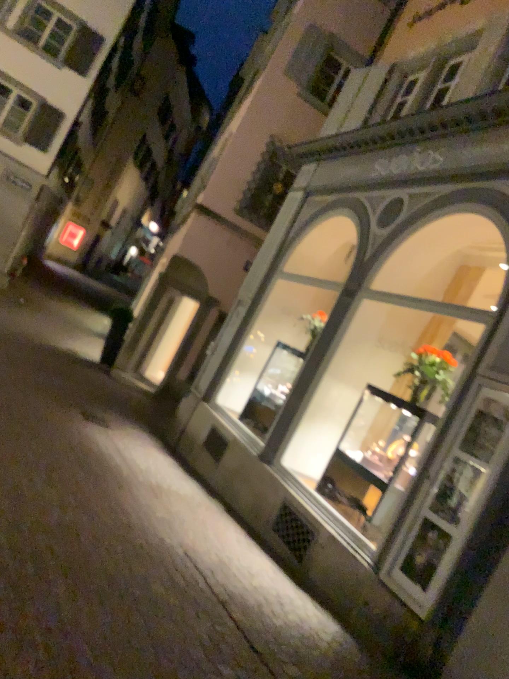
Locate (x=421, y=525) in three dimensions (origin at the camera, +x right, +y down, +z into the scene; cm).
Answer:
(116, 134, 396)

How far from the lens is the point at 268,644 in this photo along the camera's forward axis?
320 centimetres

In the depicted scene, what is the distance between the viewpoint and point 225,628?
3.18 m

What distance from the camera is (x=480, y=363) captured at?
408 centimetres

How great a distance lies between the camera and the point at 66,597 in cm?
270

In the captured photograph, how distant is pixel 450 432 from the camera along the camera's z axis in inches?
160

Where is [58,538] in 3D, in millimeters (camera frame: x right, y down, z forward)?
(-1140, 1202, 3328)

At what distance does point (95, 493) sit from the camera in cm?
447

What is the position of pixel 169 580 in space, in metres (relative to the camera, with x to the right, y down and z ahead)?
(-0.51, 1.51, 3.47)

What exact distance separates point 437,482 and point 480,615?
0.85 metres

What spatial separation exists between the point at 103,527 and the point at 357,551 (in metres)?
1.91

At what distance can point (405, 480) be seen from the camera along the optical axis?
14.9 ft

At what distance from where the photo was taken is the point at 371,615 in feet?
12.7

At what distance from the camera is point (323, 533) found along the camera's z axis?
473 centimetres
